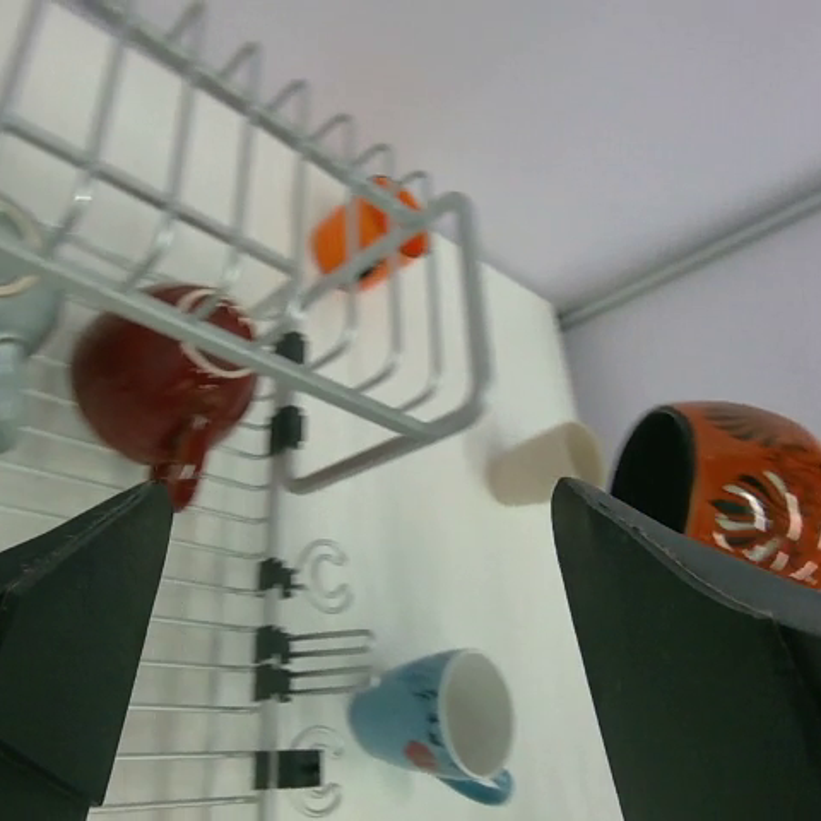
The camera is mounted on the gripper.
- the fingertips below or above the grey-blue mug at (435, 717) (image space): above
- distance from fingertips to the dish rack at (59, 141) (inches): 13.5
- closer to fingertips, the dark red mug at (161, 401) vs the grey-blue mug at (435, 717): dark red mug
